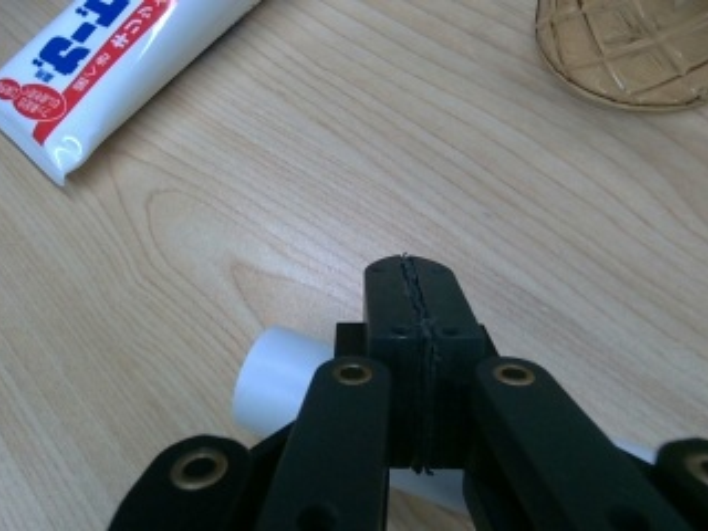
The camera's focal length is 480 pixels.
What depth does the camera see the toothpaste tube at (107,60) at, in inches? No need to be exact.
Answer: 6 inches
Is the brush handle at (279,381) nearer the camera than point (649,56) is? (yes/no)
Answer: yes
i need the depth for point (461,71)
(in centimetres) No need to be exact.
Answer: 17 centimetres
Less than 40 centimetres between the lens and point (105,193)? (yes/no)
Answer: yes
